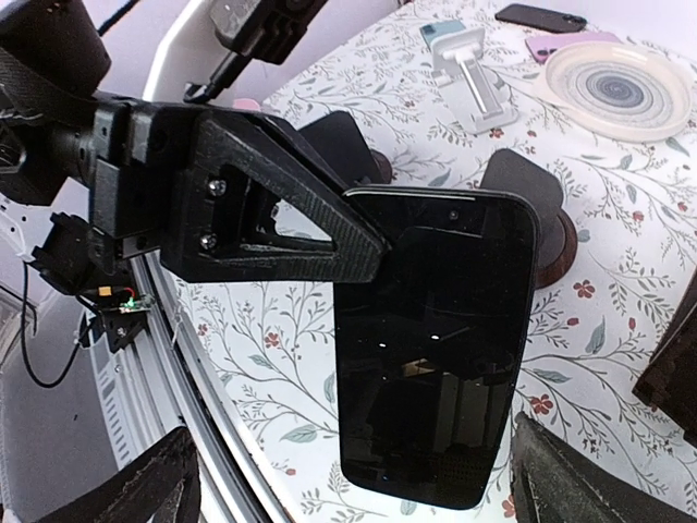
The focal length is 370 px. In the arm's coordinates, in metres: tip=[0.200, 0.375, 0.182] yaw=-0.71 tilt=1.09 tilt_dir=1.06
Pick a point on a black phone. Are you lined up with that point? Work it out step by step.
Black phone: at (431, 332)
Going straight down, the gripper lands at: (408, 460)
Offset right in the picture: about 0.022 m
Offset up in the picture: about 0.040 m
Picture right, in the arm's axes = (cos(yaw), sin(yaw)) = (cos(-0.71), sin(-0.71)) = (0.758, -0.652)
Picture up, in the arm's axes = (-sin(yaw), cos(yaw)) = (0.652, 0.758)
Move = offset right * picture right + offset up * picture up = 0.022 * (0.758, -0.652) + 0.040 * (0.652, 0.758) = (0.043, 0.016) m
Goal = tip + move = (0.200, 0.375) + (0.043, 0.016) = (0.243, 0.391) m
Distance to move = sqrt(0.043^2 + 0.016^2) = 0.046 m
Lined up (within 0.02 m)? 0.046 >= 0.02, so no
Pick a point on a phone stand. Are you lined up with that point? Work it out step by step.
Phone stand: at (512, 173)
Going straight down, the gripper lands at: (408, 460)
Offset right in the picture: about 0.087 m
Offset up in the picture: about 0.175 m
Picture right, in the arm's axes = (cos(yaw), sin(yaw)) = (cos(-0.71), sin(-0.71)) = (0.758, -0.652)
Picture up, in the arm's axes = (-sin(yaw), cos(yaw)) = (0.652, 0.758)
Move = offset right * picture right + offset up * picture up = 0.087 * (0.758, -0.652) + 0.175 * (0.652, 0.758) = (0.180, 0.076) m
Goal = tip + move = (0.200, 0.375) + (0.180, 0.076) = (0.380, 0.451) m
Distance to move = sqrt(0.180^2 + 0.076^2) = 0.195 m
Lined up (within 0.02 m)? 0.195 >= 0.02, so no
